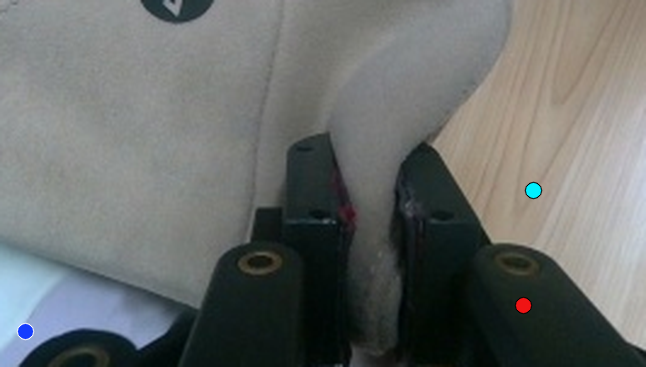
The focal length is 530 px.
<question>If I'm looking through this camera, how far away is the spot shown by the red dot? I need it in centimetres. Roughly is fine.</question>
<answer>6</answer>
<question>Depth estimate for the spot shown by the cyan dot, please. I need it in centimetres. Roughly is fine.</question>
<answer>22</answer>
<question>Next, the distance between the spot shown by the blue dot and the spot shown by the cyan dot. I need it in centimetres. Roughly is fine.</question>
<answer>21</answer>
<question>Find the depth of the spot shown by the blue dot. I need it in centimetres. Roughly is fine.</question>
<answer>19</answer>
